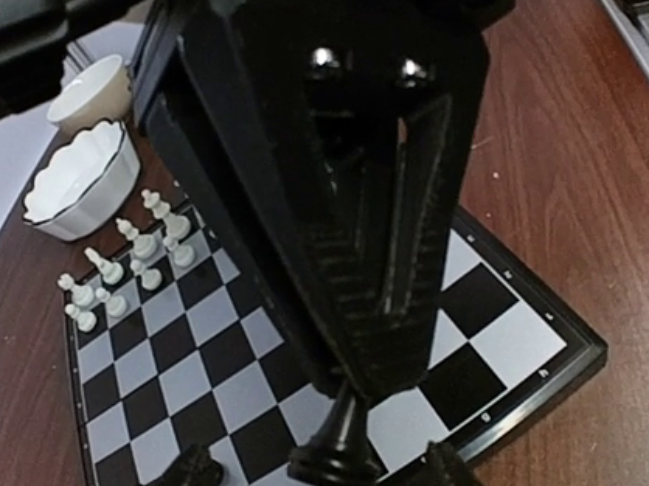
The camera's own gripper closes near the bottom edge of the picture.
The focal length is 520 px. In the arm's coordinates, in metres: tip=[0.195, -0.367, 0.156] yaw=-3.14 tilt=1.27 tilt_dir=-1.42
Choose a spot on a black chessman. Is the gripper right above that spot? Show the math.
Black chessman: pixel (336, 461)
Going straight down, the gripper lands at: (320, 467)
Error right in the picture: about 0.004 m
Error up in the picture: about 0.000 m
Picture right, in the arm's axes = (cos(yaw), sin(yaw)) = (cos(-3.14), sin(-3.14)) = (-1.000, -0.002)
Picture up, in the arm's axes = (-sin(yaw), cos(yaw)) = (0.002, -1.000)
Move = error right * picture right + error up * picture up = 0.004 * (-1.000, -0.002) + 0.000 * (0.002, -1.000) = (-0.004, 0.000) m
Target = tip + move = (0.195, -0.367) + (-0.004, 0.000) = (0.191, -0.367) m
Length of the move = sqrt((-0.004)^2 + 0.000^2) = 0.004 m
Lined up (within 0.02 m)? 0.004 < 0.02, so yes
